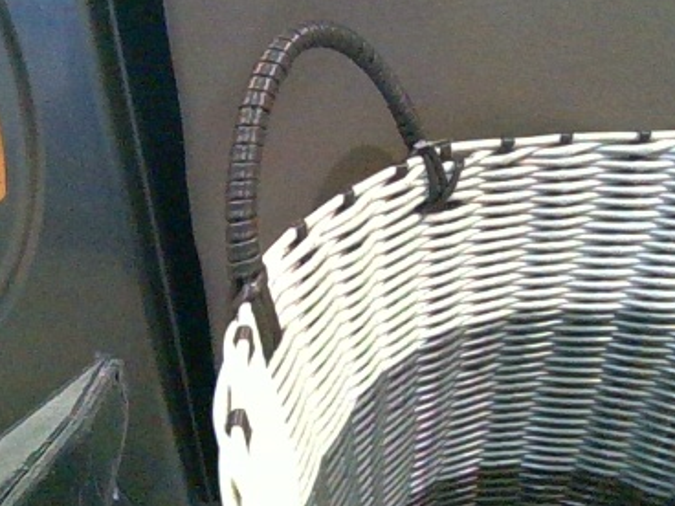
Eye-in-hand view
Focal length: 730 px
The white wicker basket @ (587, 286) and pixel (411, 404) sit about 4.6 inches from each other.
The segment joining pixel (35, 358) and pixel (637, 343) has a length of 15.1 inches.
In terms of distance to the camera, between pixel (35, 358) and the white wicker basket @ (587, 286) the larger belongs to pixel (35, 358).
